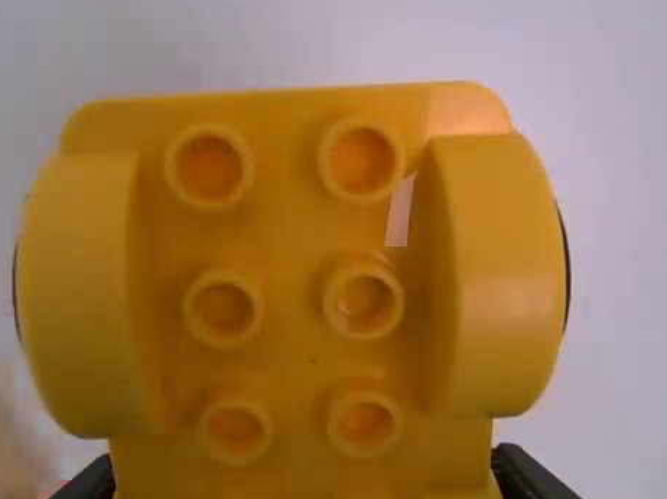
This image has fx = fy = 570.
Operator: Along the viewing direction, how far away is the spot at (x=381, y=325)? Use centimetres. Leave out the unit.
Robot: 6
Operator: Along the viewing direction, how far away is the spot at (x=231, y=483)? Use centimetres. Leave out the unit.
Robot: 7
Operator: Along the viewing direction, how far away is the spot at (x=215, y=106)? Use centimetres. Leave out the unit.
Robot: 6
